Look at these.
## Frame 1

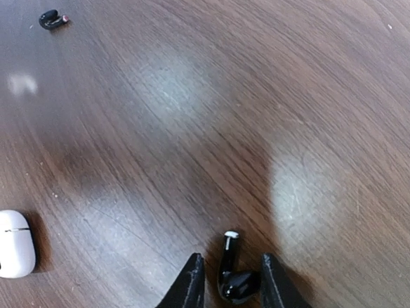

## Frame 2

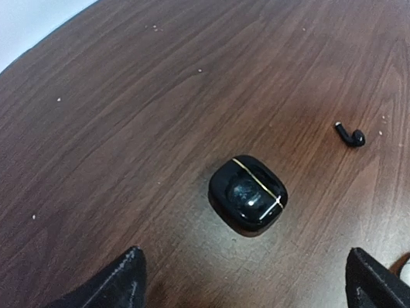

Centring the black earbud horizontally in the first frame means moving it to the right.
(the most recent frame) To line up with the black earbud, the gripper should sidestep right.
